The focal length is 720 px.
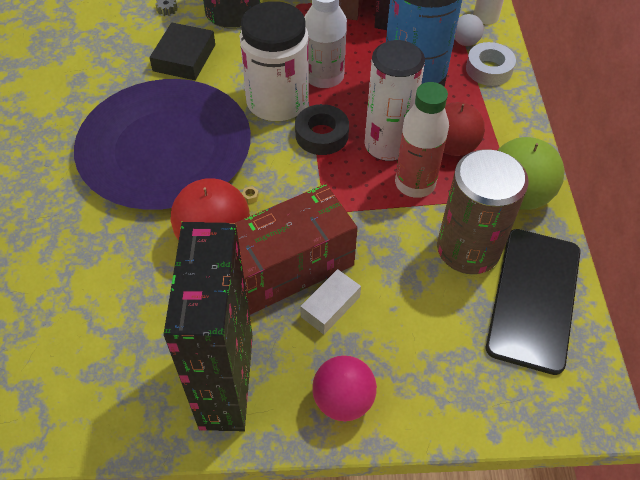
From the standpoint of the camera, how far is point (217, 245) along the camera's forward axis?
0.522 meters

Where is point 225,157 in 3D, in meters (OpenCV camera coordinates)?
(-0.105, -0.092, 0.800)

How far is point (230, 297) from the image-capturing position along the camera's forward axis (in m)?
0.513

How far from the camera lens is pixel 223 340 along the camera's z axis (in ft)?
1.596

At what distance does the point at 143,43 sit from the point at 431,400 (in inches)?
22.97

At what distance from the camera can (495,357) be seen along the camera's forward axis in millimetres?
671

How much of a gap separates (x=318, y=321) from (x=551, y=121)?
111.7cm

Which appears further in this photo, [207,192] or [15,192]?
[15,192]

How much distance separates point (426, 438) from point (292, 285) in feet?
0.622

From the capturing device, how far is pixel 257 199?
780 millimetres

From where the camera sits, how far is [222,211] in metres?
0.687

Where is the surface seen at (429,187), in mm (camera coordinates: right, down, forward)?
(118, -57, 773)

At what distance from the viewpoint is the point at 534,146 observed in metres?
0.731

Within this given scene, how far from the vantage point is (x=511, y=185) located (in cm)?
63.7

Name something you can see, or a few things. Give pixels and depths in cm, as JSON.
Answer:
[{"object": "gear", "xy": [166, 7], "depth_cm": 94.6}, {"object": "box", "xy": [210, 325], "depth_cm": 48.5}]

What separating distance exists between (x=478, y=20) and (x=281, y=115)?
0.283 meters

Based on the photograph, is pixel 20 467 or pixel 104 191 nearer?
pixel 20 467

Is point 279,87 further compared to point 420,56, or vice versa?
point 279,87
